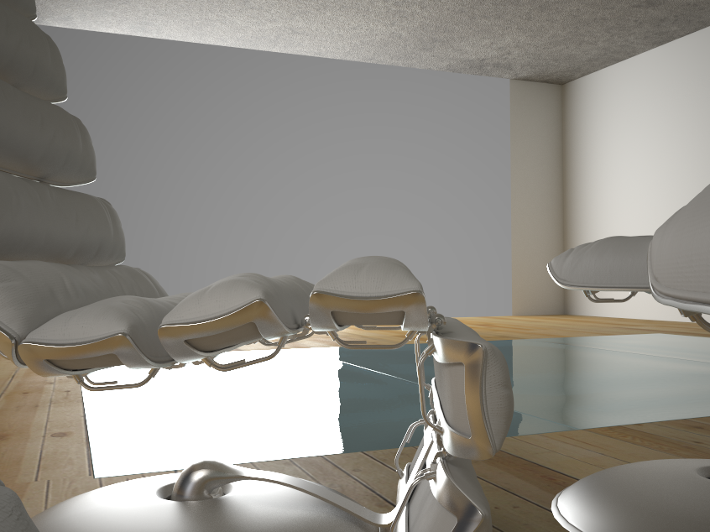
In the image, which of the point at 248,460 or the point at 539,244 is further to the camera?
the point at 539,244

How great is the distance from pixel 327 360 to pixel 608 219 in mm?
4655

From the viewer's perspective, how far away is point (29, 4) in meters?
1.36

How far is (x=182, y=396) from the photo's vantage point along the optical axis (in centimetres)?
240

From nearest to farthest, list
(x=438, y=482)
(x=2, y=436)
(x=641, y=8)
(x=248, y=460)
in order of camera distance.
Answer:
(x=438, y=482), (x=248, y=460), (x=2, y=436), (x=641, y=8)

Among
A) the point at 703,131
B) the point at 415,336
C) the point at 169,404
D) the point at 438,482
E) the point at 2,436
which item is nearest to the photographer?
the point at 438,482

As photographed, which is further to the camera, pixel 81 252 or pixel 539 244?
pixel 539 244

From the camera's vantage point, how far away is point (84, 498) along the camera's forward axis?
1100 millimetres

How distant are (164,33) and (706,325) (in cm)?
638

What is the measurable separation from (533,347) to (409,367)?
112 cm

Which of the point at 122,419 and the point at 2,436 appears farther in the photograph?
the point at 122,419

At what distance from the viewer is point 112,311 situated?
0.84 meters

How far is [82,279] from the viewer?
1.01 m

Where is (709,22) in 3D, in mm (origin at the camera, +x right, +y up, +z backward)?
(2876, 1977, -5950)

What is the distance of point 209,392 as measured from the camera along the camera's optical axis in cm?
248

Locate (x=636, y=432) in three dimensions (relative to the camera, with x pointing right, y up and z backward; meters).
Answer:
(0.67, -0.40, -1.76)

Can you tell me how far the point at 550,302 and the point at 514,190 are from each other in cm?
124

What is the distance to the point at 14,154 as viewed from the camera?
1.11m

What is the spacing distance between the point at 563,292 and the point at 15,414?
21.5 ft

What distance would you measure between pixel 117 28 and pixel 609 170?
4.66 meters

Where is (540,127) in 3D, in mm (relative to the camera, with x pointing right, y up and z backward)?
(1949, 1462, -7775)

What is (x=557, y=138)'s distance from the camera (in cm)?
785

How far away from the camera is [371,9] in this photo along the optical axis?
5704mm
